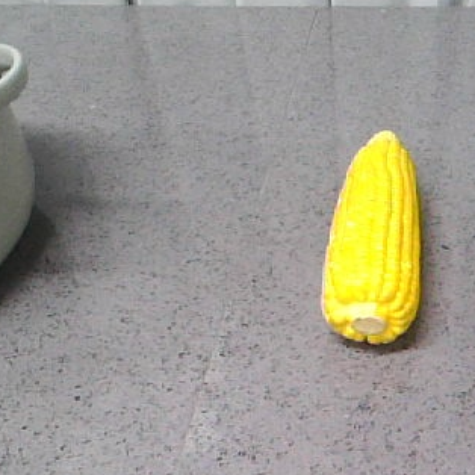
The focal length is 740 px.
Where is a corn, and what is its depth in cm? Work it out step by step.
Location: (371, 276)
Endpoints: (330, 237), (419, 237)
Size in pixels = 419 - 330 = 89 px
Real size: about 4.9 cm
Distance from the camera = focal length * real size / size in pixels = 740 * 4.9 / 89 = 40.7 cm
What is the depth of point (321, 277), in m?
0.442
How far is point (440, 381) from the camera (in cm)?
38.0
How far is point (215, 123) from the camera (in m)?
0.574
